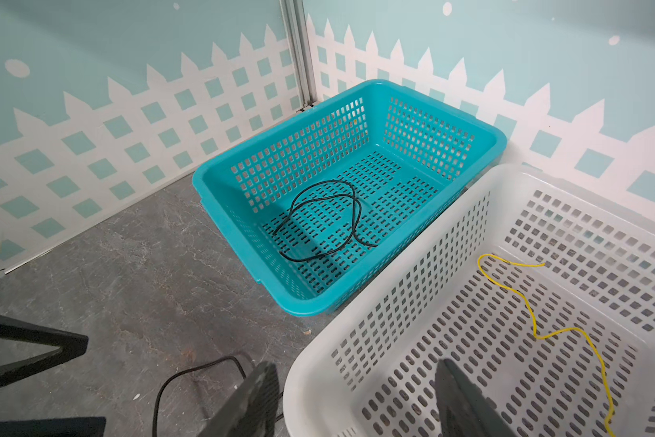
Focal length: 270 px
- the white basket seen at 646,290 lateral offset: Right by 0.300 meters
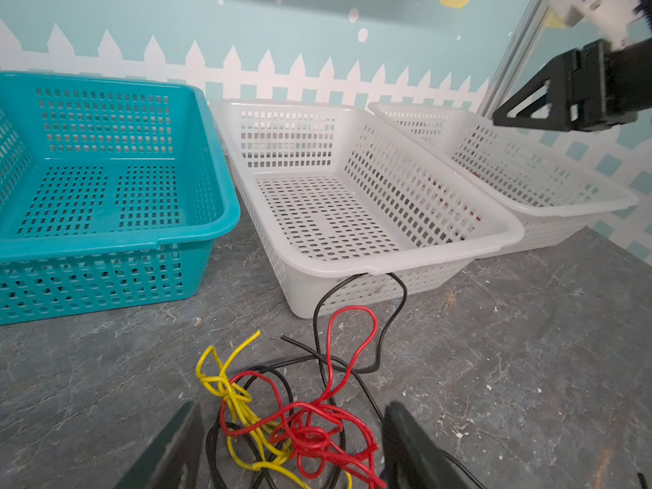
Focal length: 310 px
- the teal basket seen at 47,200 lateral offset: Left by 0.297 meters
